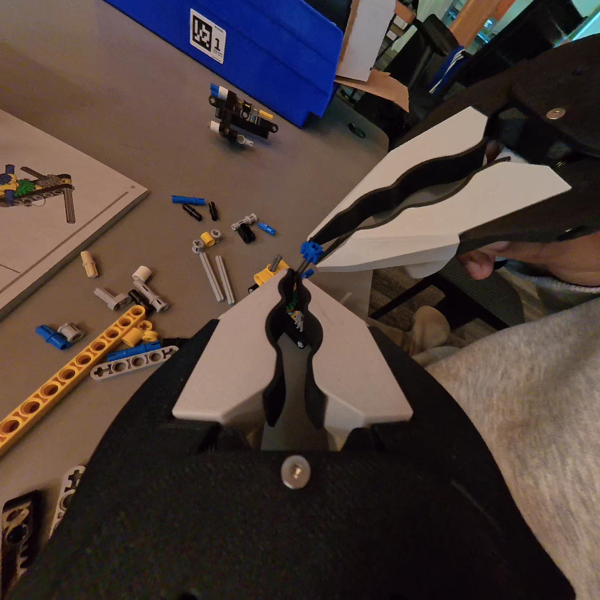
**How far away from the viewer does the spot at (344,369) sit?**
77 mm

**From this vantage point, how far off is the spot at (161,339)?**
145 mm

**Tell me how far into the scene the spot at (224,380) sits, measured from the camera.**
73 mm

**What distance separates the spot at (82,483) from the camera?**
52 mm

**For the spot at (142,121) and the spot at (195,246), which is farther from the camera?**
The spot at (142,121)

